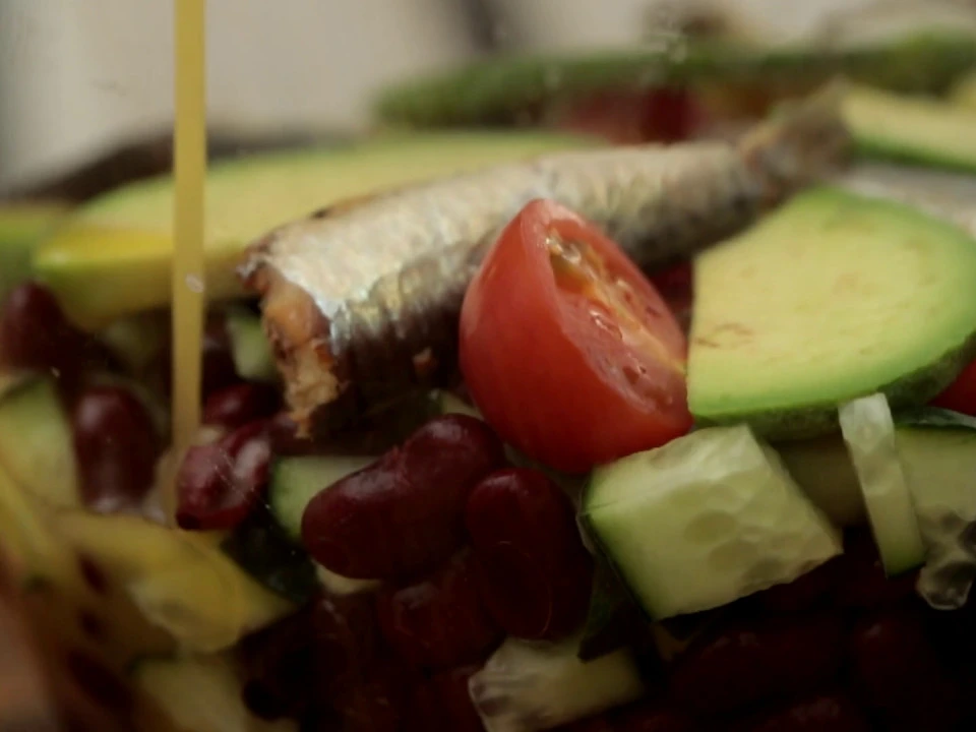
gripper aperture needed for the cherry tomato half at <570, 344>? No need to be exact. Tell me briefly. About 24 mm across.
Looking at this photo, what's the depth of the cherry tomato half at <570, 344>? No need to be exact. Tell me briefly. 149 mm or so.
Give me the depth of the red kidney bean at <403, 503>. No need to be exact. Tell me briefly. 154 mm from the camera.
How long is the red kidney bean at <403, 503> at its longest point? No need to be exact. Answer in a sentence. It's about 20 mm long.
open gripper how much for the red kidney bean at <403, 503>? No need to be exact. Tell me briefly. roughly 11 mm
